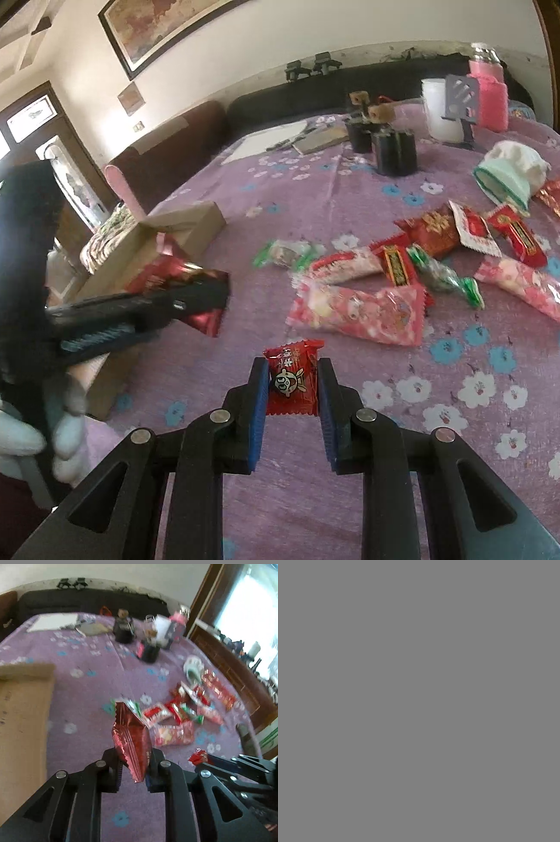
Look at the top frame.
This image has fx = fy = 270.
**Question:** From the small red candy at (292, 379), how far is the purple flowered tablecloth at (498, 430)?
**Answer:** approximately 12.6cm

**Question:** Along the viewing direction, how far away is pixel (370, 229)?
**Answer:** approximately 24.6cm

**Question:** pixel (107, 406) further from lens than the purple flowered tablecloth at (498, 430)
Return a boolean.
**Answer:** true

**Question:** Can you tell me whether the small red candy at (292, 379) or pixel (172, 108) is closer to the camera?
**Answer:** the small red candy at (292, 379)

**Question:** Depth-wise, pixel (383, 404) or pixel (346, 302): which comes first?
**Answer:** pixel (383, 404)

